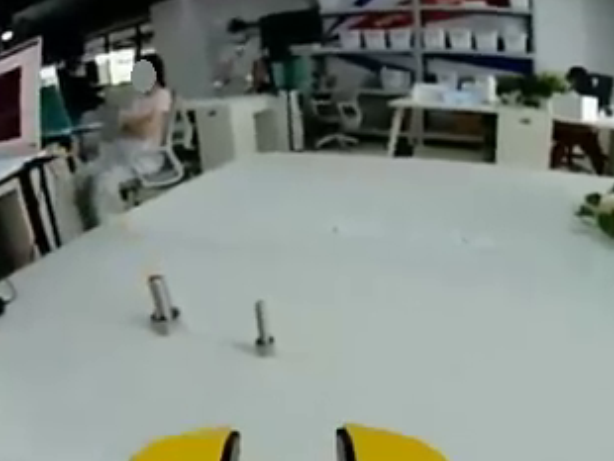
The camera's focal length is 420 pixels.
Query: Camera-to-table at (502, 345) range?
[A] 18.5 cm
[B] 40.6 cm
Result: B
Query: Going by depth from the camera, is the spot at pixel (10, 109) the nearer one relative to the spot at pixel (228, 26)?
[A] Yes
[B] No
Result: A
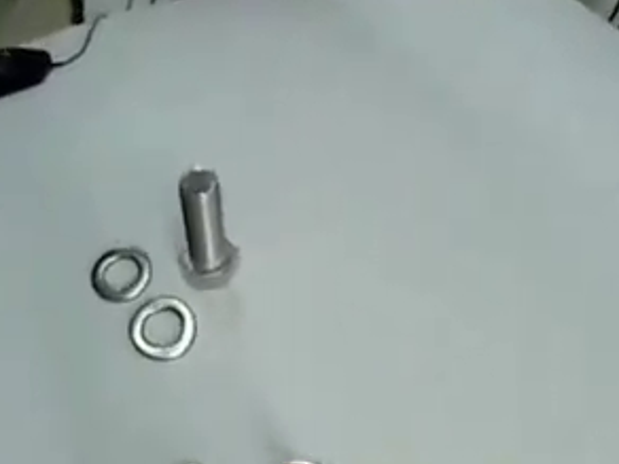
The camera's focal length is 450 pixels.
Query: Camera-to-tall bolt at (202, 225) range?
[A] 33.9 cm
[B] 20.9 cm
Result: B
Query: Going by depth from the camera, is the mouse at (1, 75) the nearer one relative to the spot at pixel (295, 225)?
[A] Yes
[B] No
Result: B
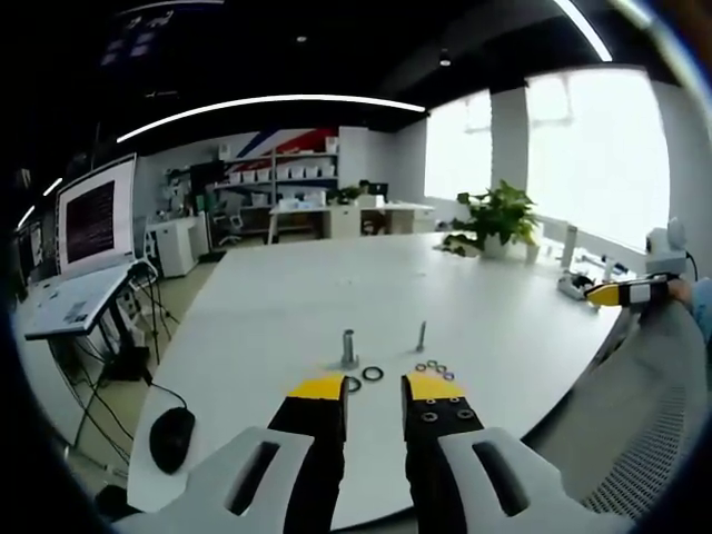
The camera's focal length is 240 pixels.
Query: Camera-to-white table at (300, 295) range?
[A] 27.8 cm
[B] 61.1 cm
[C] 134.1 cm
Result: B
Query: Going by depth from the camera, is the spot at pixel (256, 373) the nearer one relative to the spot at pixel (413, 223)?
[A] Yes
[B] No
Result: A
